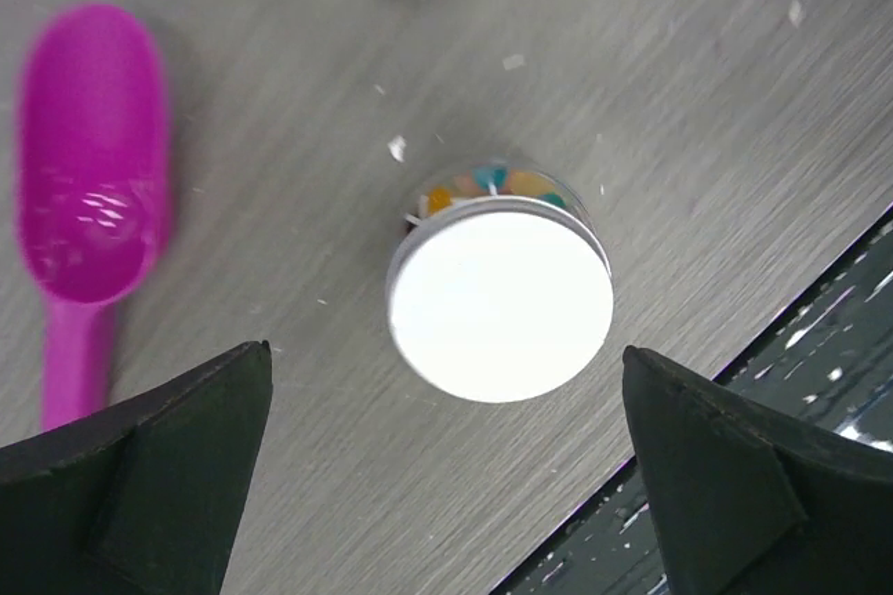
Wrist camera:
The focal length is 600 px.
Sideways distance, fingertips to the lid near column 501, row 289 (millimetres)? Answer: 19 millimetres to the right
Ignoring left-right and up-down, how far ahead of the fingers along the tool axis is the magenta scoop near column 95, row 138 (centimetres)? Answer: 13.0 centimetres
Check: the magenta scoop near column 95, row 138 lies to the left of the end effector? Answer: yep
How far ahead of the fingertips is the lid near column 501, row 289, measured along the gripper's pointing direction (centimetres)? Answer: 5.3 centimetres
